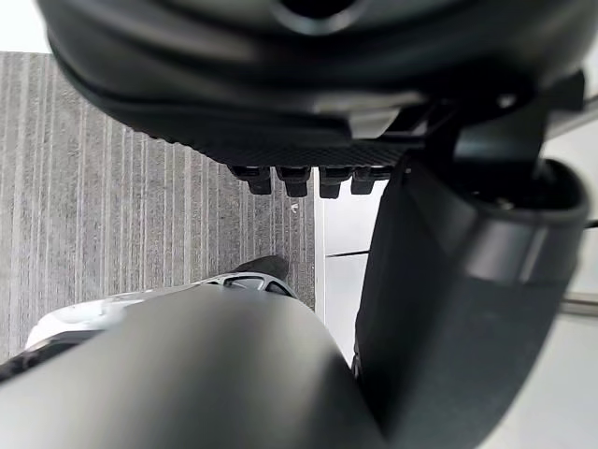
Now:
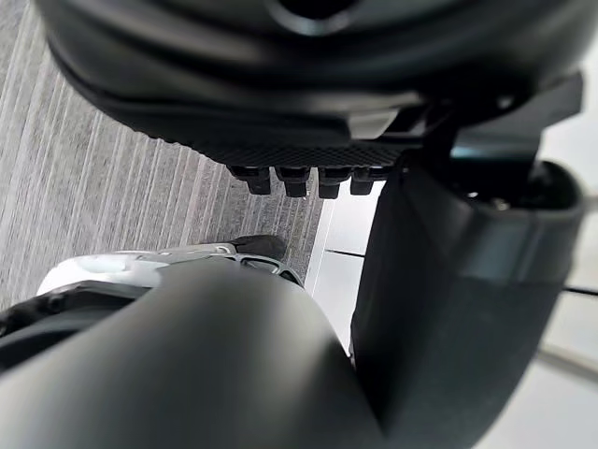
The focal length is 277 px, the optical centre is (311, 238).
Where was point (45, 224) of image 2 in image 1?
[50, 299]
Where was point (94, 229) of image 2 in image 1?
[98, 292]
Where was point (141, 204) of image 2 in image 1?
[137, 256]
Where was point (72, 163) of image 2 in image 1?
[64, 234]
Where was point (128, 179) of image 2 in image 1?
[120, 235]
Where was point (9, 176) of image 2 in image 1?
[7, 261]
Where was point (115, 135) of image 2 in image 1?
[98, 197]
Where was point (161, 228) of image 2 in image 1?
[161, 275]
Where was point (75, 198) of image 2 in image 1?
[73, 267]
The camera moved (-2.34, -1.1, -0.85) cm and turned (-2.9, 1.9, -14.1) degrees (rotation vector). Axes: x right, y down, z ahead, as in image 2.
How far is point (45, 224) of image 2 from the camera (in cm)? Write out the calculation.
Same point in image 1: (50, 299)
Lens distortion: small
Corrected for the turn = (50, 299) rotated by (2.9, -1.9, 14.1) degrees = (28, 218)
Disparity in x = 28 - 45 = -17 px
Pixels from centre = 28 - 311 = -283 px
Depth = (focal length * move right - pixels from centre * move ahead) / disparity = (277 * (-2.34) - (-283) * (-0.85)) / (-17) = (-648.18 - 240.55) / (-17) = -888.73 / (-17) = 52.3 cm
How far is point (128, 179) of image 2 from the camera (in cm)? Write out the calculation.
Same point in image 1: (120, 235)
Lens distortion: small
Corrected for the turn = (120, 235) rotated by (2.9, -1.9, 14.1) degrees = (113, 172)
Disparity in x = 113 - 128 = -15 px
Pixels from centre = 113 - 311 = -198 px
Depth = (focal length * move right - pixels from centre * move ahead) / disparity = (277 * (-2.34) - (-198) * (-0.85)) / (-15) = (-648.18 - 168.3) / (-15) = -816.48 / (-15) = 54.4 cm
